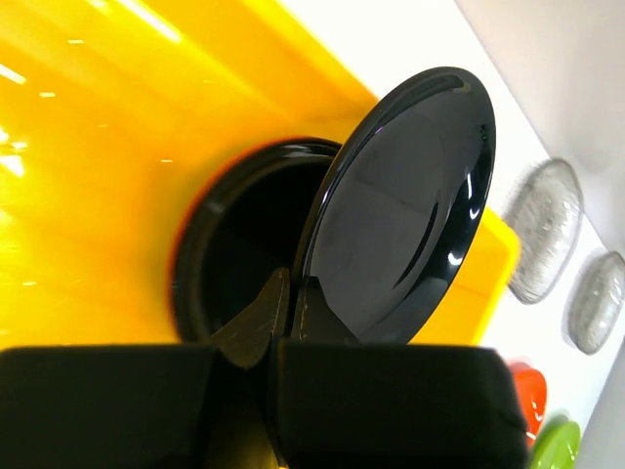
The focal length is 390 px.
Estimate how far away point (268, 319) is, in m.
0.096
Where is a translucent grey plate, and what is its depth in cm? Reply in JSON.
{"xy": [545, 212], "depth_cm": 41.1}
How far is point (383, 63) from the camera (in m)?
0.252
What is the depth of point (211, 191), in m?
0.179
